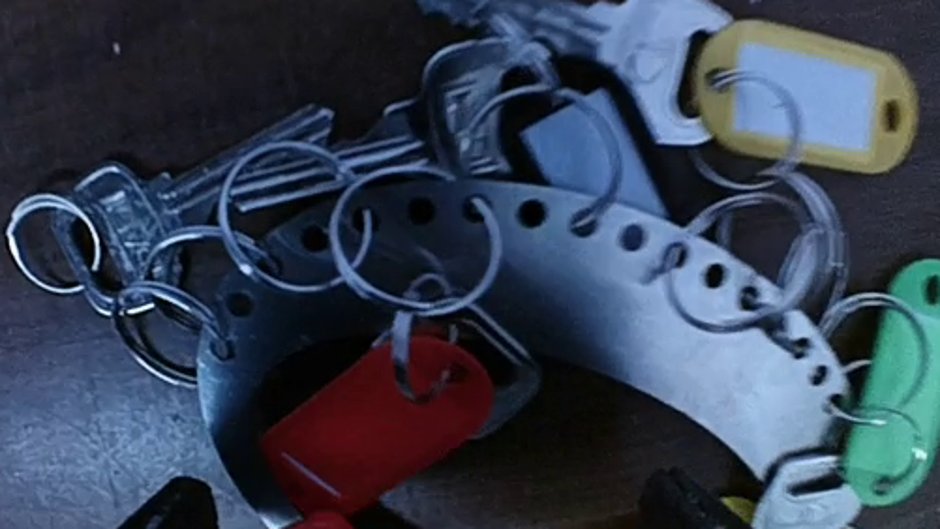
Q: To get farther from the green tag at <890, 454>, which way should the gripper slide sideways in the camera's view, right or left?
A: left
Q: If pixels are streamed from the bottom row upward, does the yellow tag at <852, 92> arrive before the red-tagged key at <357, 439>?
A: no
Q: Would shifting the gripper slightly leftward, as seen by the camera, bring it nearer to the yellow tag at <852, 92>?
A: no
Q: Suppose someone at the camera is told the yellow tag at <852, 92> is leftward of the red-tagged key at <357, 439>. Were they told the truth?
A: no
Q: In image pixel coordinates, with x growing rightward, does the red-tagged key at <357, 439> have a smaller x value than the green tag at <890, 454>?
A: yes
